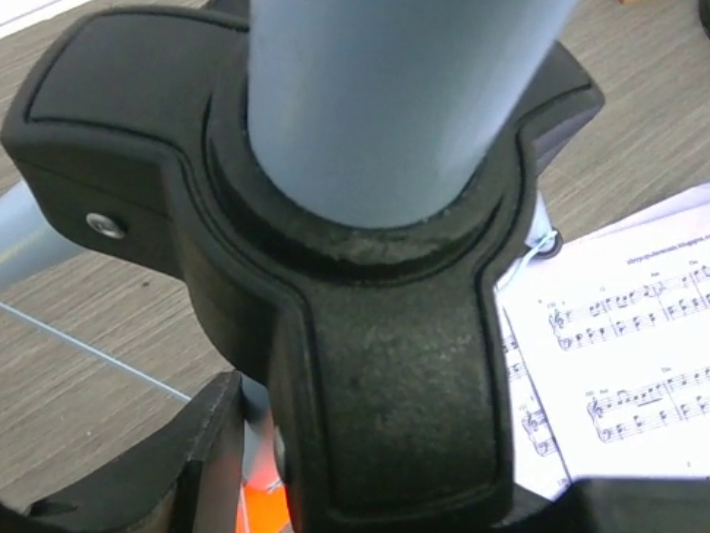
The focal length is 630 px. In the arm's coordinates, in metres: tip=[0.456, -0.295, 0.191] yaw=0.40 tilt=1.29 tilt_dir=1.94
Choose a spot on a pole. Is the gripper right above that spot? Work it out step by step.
Pole: at (397, 41)
Going straight down, the gripper lands at: (299, 388)
Error right in the picture ≈ -0.002 m
Error up in the picture ≈ -0.005 m, ignoring height (the point only appears above the landing spot because of the viewpoint)
Picture right, in the arm's axes = (cos(yaw), sin(yaw)) = (cos(0.40), sin(0.40)) = (0.921, 0.389)
Picture up, in the arm's axes = (-sin(yaw), cos(yaw)) = (-0.389, 0.921)
Move = error right · picture right + error up · picture up = -0.002 · (0.921, 0.389) + (-0.005) · (-0.389, 0.921) = (0.000, -0.005) m
New position = tip + move = (0.456, -0.295) + (0.000, -0.005) = (0.456, -0.300) m
Distance to move = √(0.000² + (-0.005)²) = 0.005 m
Lined up (within 0.02 m)? 0.005 < 0.02, so yes
